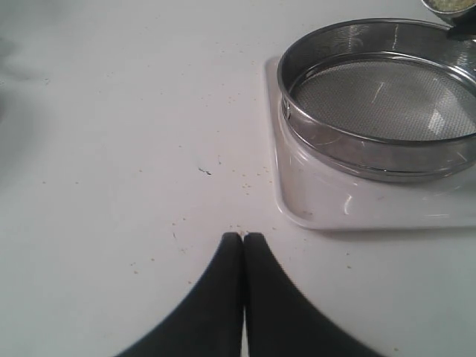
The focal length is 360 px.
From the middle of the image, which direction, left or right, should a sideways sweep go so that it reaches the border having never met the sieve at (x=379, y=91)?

left

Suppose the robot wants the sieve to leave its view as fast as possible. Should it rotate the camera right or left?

left

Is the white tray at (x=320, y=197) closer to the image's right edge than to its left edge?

yes

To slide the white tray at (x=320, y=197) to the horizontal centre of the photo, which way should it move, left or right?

left

